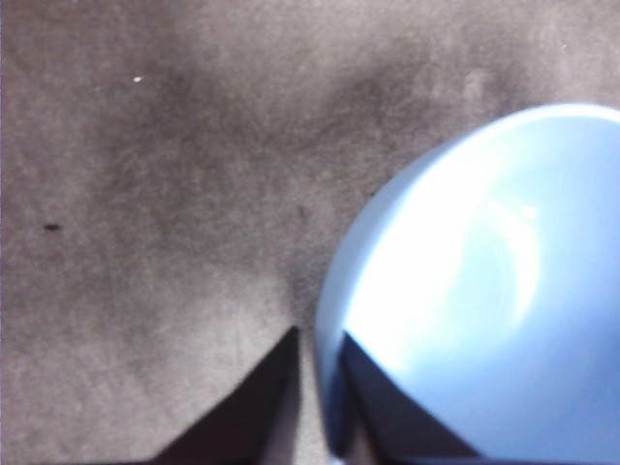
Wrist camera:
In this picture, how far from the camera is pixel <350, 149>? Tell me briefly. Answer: I'd estimate 15.5 cm.
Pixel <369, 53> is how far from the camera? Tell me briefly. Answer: The depth is 15.3 cm.
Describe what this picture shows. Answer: A dark gripper is at the rim of a light blue, rounded dish that sits on a speckled brown-grey surface.
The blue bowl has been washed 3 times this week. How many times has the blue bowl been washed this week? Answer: The blue bowl has been washed 3 times this week.
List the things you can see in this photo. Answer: A pale blue bowl, dark gripper fingers and a mottled brownish-grey surface.
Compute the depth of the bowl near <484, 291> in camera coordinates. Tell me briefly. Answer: The depth is 16.3 cm.
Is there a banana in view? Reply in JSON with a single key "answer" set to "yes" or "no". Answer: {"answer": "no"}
